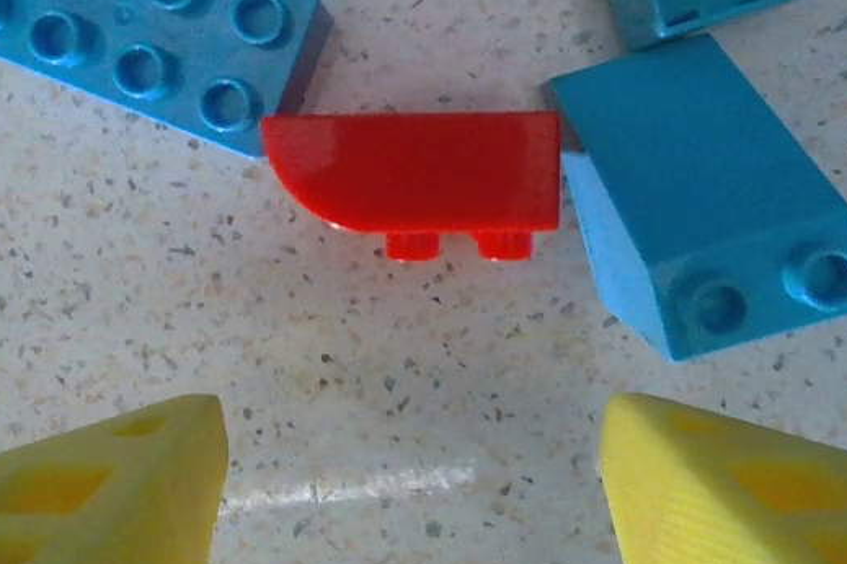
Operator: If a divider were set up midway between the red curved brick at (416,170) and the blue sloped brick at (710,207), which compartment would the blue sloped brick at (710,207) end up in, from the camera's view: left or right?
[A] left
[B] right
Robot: [B] right
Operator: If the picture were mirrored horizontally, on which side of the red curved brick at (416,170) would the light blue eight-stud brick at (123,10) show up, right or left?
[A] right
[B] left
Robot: [A] right
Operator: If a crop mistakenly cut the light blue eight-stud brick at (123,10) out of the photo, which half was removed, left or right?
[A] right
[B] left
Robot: [B] left
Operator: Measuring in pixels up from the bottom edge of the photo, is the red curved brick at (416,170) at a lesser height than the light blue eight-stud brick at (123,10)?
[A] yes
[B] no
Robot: [A] yes
